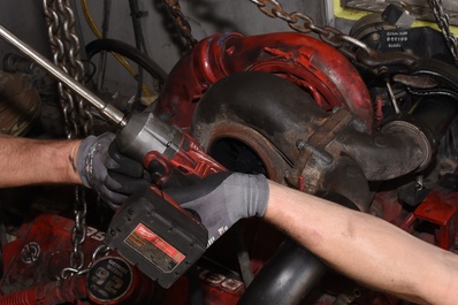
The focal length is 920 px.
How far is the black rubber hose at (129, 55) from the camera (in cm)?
364.5
